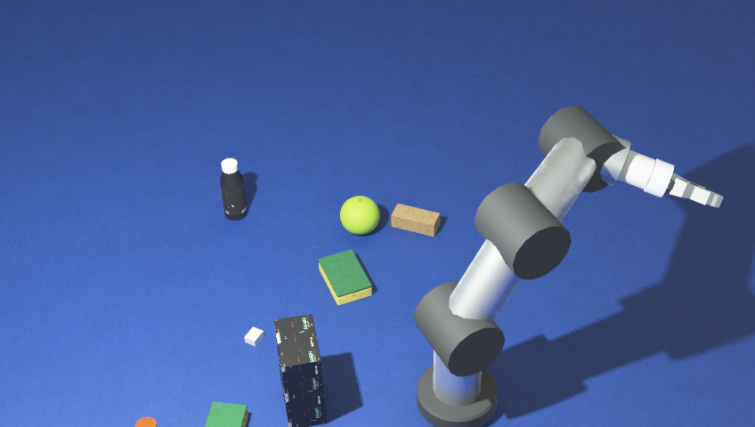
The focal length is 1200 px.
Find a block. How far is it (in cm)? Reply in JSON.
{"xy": [254, 336], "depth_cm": 212.0}
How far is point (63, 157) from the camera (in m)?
2.525
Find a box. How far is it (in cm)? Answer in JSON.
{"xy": [415, 220], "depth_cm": 230.8}
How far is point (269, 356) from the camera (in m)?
2.103
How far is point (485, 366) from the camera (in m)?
1.895
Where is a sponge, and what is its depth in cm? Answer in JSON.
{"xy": [345, 277], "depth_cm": 220.4}
